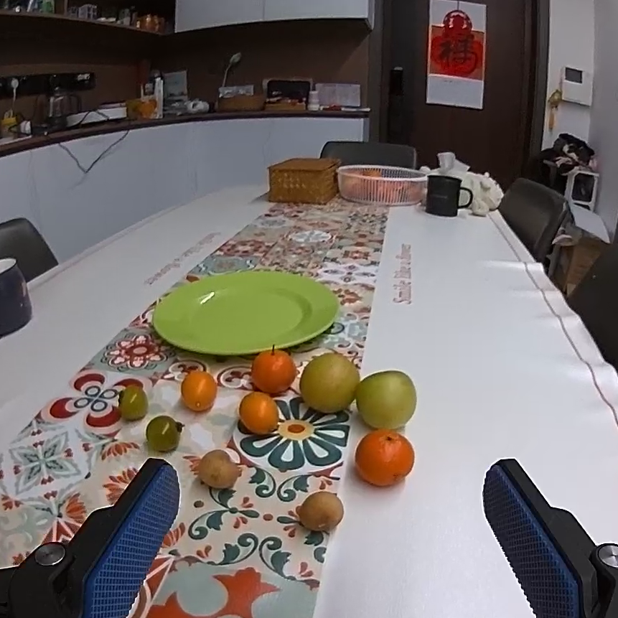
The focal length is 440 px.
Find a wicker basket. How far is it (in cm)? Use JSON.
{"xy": [294, 180], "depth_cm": 109.6}
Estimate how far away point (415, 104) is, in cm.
229.6
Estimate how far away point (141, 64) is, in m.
2.054
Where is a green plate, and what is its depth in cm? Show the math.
Position in the image: (254, 309)
Edges: (154, 328), (336, 297)
Size in the image = √((336 − 154)² + (328 − 297)²) = 185 px
Physical size ≈ 22.0 cm
Distance = focal length × physical size ÷ size in the image = 440 × 22.0 ÷ 185 = 52.3 cm
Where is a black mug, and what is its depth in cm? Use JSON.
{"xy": [446, 189], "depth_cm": 102.5}
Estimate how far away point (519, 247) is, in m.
0.854
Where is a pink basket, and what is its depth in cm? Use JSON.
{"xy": [362, 183], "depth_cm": 110.4}
